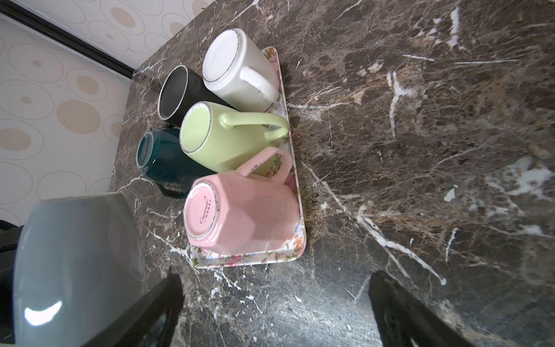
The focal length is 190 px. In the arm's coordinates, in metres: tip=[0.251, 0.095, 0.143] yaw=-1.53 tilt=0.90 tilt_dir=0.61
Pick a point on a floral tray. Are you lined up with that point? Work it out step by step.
Floral tray: at (249, 259)
Where the gripper would land, going straight down: (349, 254)
Error right in the picture ≈ -0.125 m
Error up in the picture ≈ -0.014 m
Picture right, in the arm's axes = (cos(yaw), sin(yaw)) = (cos(-1.53), sin(-1.53)) = (0.041, -0.999)
Picture up, in the arm's axes = (-sin(yaw), cos(yaw)) = (0.999, 0.041)
Move = error right × picture right + error up × picture up = -0.125 × (0.041, -0.999) + (-0.014) × (0.999, 0.041) = (-0.019, 0.124) m
Goal = tip + move = (0.251, 0.095) + (-0.019, 0.124) = (0.232, 0.219) m
Distance to move = √((-0.019)² + 0.124²) = 0.125 m
Lined up (within 0.02 m)? 0.125 ≥ 0.02, so no
